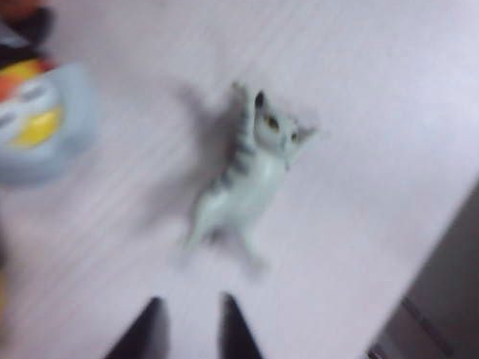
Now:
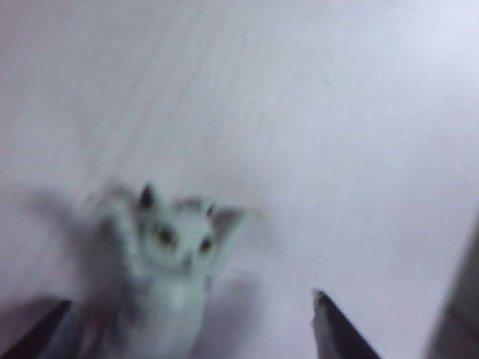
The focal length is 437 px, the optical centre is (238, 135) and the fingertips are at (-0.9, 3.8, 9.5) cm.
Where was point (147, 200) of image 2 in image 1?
[260, 101]
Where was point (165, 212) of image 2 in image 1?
[272, 109]
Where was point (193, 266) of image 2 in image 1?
[285, 146]
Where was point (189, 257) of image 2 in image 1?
[285, 139]
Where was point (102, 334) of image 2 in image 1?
[216, 177]
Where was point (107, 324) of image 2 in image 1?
[219, 174]
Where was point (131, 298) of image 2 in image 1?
[240, 159]
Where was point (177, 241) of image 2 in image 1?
[279, 127]
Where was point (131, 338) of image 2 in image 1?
[235, 183]
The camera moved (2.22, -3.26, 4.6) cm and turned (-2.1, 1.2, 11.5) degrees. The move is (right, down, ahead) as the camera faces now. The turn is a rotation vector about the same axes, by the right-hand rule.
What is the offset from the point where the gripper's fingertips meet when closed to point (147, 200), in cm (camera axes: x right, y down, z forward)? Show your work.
Match in image 1: (260, 101)
Lens distortion: small
Without the rotation = (260, 101) rotated by (2.1, -1.2, -11.5) degrees = (242, 82)
Parallax in y = 82 - 200 = -118 px
Pixels from centre = 82 - 135 = -53 px
Depth = (focal length × move down - pixels from centre × move ahead) / parallax = (437 × (-3.26) - (-53) × 4.6) / (-118) = (-1424.62 - (-243.8)) / (-118) = -1180.82 / (-118) = 10.0 cm
Right of the camera = (x - centre x) × depth / focal length = (147 - 238) × 10.0 / 437 = -2.1 cm
Down from the camera = (y - centre y) × depth / focal length = (200 - 135) × 10.0 / 437 = 1.5 cm
From the fingertips = (right, down, depth) - fingertips = (-2.1, 1.5, 10.0) - (-0.9, 3.8, 9.5) = (-1.2, -2.3, 0.5) cm
Between the fingers? no
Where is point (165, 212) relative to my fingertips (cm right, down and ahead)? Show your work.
Match in image 1: (272, 109)
Lens distortion: small
Without the rotation = (272, 109) rotated by (2.1, -1.2, -11.5) degrees = (255, 88)
Parallax in y = 88 - 212 = -124 px
Pixels from centre = 88 - 135 = -47 px
Depth = (focal length × move down - pixels from centre × move ahead) / parallax = (437 × (-3.26) - (-47) × 4.6) / (-124) = (-1424.62 - (-216.2)) / (-124) = -1208.42 / (-124) = 9.7 cm
Right of the camera = (x - centre x) × depth / focal length = (165 - 238) × 9.7 / 437 = -1.6 cm
Down from the camera = (y - centre y) × depth / focal length = (212 - 135) × 9.7 / 437 = 1.7 cm
From the fingertips = (right, down, depth) - fingertips = (-1.6, 1.7, 9.7) - (-0.9, 3.8, 9.5) = (-0.7, -2.1, 0.2) cm
Between the fingers? maybe
